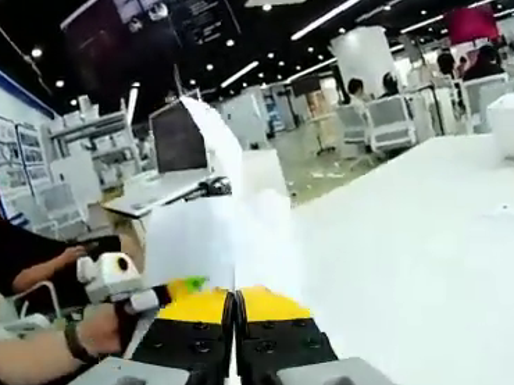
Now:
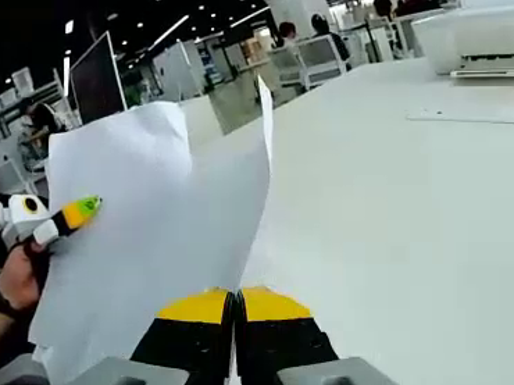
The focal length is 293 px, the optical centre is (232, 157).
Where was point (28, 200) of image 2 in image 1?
[120, 260]
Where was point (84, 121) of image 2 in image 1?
[160, 169]
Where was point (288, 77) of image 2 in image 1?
[353, 134]
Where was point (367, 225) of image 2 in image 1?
[438, 320]
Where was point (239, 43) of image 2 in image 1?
[306, 94]
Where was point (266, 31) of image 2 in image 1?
[331, 82]
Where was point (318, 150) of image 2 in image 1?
[397, 239]
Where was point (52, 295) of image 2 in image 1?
hidden
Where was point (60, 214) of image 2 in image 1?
[165, 285]
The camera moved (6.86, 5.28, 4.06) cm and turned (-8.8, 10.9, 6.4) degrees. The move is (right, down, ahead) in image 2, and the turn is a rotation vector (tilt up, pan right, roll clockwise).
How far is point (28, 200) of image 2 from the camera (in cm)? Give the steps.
Match in image 1: (120, 260)
Lens distortion: too large to triangulate
Depth ~ 34.3 cm
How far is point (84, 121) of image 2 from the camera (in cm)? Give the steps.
Match in image 1: (160, 169)
Lens distortion: too large to triangulate
Depth ~ 92.7 cm
